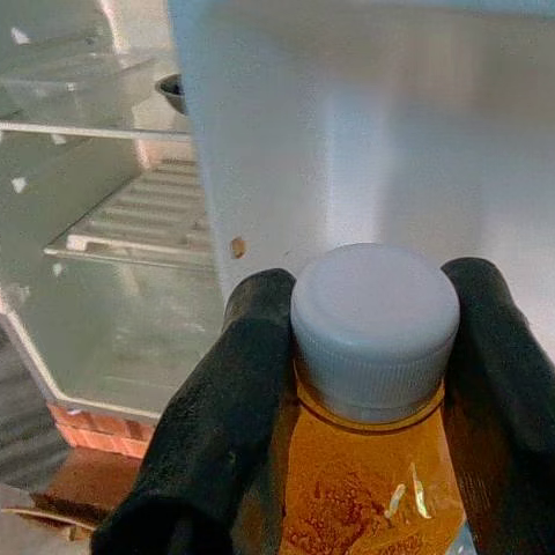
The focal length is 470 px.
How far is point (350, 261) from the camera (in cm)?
8.4
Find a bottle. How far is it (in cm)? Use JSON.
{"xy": [370, 485], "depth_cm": 9.0}
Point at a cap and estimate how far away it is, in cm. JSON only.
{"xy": [375, 324], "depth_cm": 7.1}
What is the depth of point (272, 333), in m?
0.07
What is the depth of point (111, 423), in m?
0.77
